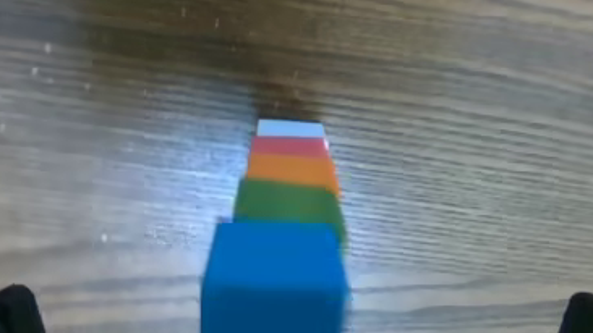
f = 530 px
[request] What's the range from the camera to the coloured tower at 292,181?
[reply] The range from the camera to the coloured tower at 292,181 is 14.2 centimeters.
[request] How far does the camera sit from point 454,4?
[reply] Point 454,4 has a depth from the camera of 20.2 centimeters.
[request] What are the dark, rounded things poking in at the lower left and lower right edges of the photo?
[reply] Gripper fingertips
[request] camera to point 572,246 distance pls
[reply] From the lens, point 572,246 is about 23.5 centimeters away.
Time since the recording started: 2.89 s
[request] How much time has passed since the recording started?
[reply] 2.89 seconds have passed since the recording started.
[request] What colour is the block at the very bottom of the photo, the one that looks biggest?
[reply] Blue
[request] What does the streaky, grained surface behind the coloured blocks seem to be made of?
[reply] It seems to be made of wood or a wood-look material.
